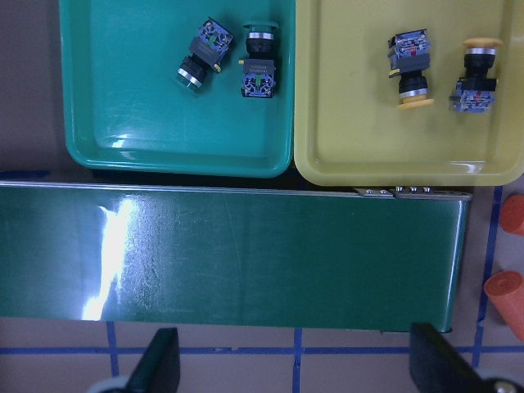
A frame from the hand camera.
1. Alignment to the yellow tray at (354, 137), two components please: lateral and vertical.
92 mm right, then 95 mm up
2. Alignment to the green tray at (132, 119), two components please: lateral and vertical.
164 mm left, then 115 mm up
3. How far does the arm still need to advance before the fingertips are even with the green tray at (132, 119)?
293 mm
